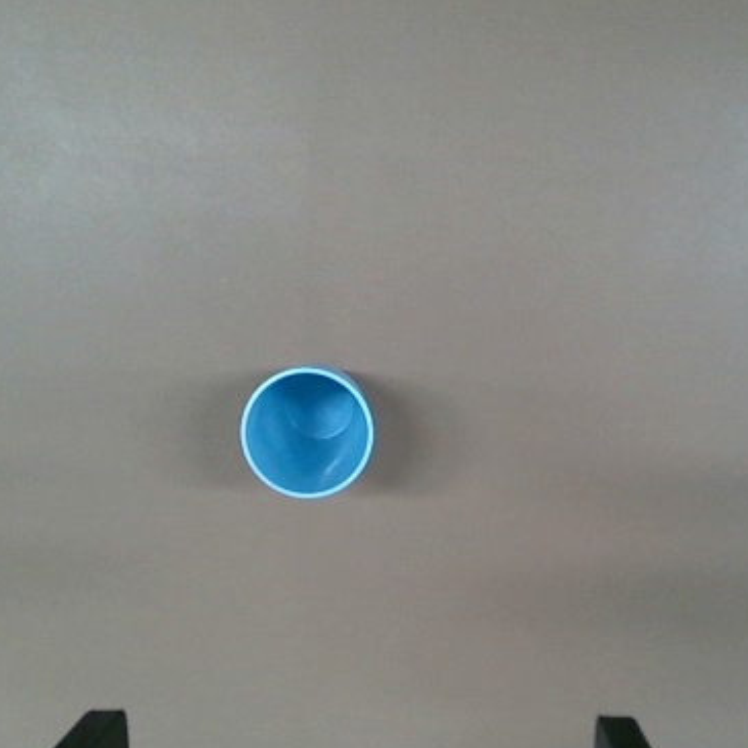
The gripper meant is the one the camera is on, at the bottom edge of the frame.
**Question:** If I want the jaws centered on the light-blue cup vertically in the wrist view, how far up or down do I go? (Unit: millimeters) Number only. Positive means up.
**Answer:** +25

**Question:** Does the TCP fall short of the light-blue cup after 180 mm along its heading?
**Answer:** Yes.

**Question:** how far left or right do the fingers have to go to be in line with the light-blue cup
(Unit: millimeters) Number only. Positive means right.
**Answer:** -67

